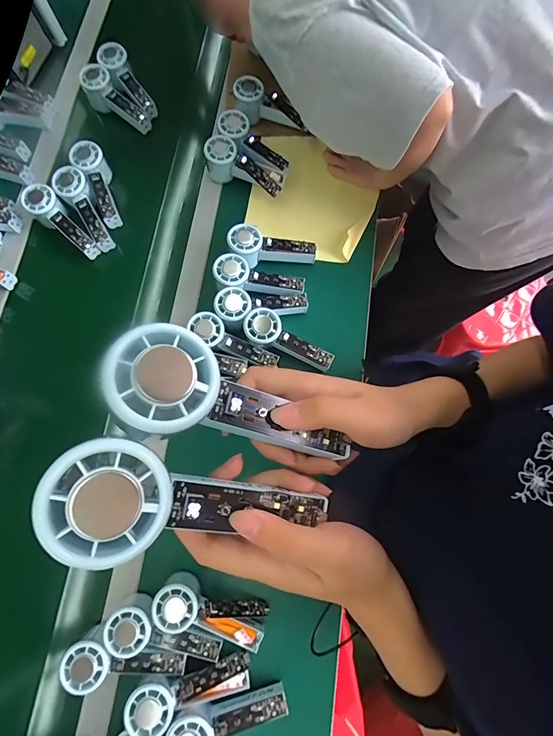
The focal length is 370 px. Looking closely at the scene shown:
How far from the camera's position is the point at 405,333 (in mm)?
966

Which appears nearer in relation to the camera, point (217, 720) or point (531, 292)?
point (217, 720)

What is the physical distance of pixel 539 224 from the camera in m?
0.539

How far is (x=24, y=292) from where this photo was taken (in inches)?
26.68

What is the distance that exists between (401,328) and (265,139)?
1.761 ft

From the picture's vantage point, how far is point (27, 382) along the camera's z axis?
0.706 m

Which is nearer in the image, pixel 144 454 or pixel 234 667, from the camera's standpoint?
pixel 144 454

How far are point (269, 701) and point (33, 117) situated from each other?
105.1 centimetres

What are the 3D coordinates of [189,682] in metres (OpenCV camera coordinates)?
(-0.112, 0.406, 0.470)

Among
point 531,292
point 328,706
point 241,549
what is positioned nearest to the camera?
point 241,549

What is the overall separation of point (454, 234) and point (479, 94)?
20.8cm

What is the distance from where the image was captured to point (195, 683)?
0.468m

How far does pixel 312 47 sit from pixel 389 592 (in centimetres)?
57.5

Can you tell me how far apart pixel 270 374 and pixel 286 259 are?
0.435 meters

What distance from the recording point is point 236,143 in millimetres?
652

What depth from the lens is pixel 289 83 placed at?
0.503m

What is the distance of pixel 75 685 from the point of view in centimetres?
44.9

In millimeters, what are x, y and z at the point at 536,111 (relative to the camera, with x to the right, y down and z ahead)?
(321, -316, 450)

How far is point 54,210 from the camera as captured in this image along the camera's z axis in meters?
0.638

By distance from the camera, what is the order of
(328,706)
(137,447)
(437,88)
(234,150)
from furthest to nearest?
(234,150), (328,706), (437,88), (137,447)

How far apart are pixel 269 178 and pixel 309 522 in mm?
613

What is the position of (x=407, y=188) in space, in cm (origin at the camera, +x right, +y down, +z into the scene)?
(35.4, -48.6, 98.5)

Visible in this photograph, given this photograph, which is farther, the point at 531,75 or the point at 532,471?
the point at 531,75
